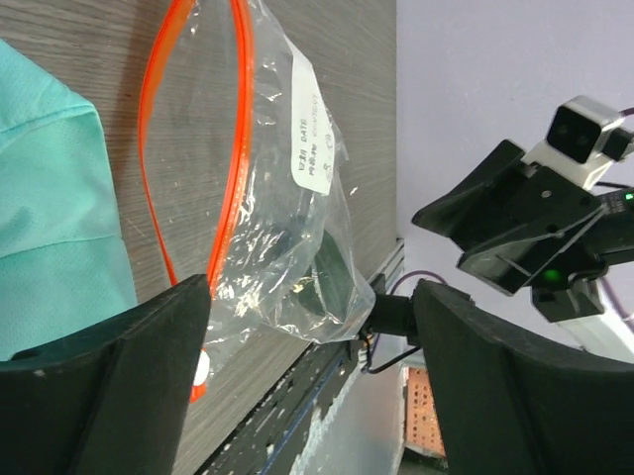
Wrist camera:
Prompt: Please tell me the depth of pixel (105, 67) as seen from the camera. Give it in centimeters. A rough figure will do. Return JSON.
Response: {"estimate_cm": 19}

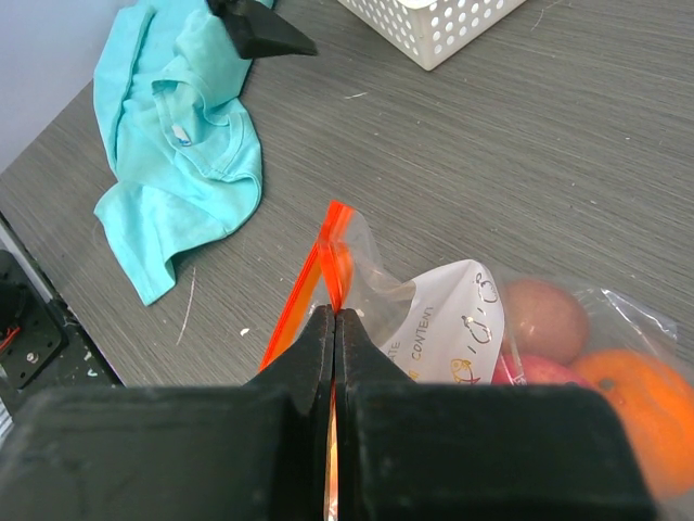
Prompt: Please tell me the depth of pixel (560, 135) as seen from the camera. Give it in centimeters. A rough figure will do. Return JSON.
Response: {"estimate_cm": 36}

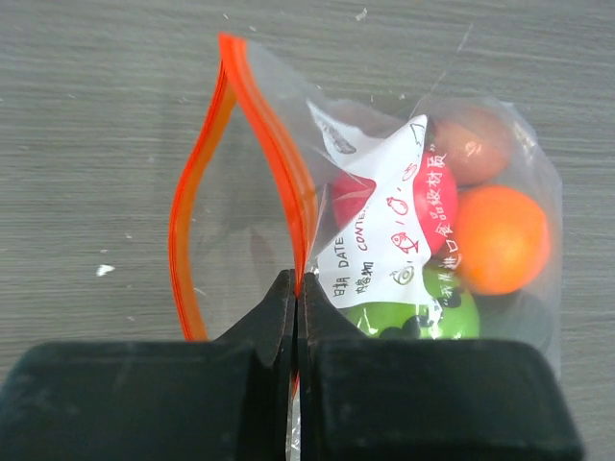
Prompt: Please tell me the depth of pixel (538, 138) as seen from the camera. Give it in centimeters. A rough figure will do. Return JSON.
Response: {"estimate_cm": 33}

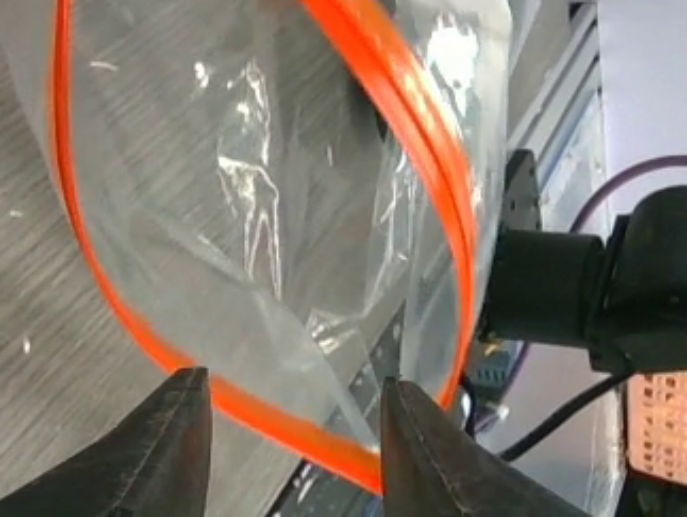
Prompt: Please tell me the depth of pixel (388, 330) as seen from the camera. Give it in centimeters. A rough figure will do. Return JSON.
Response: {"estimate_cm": 39}

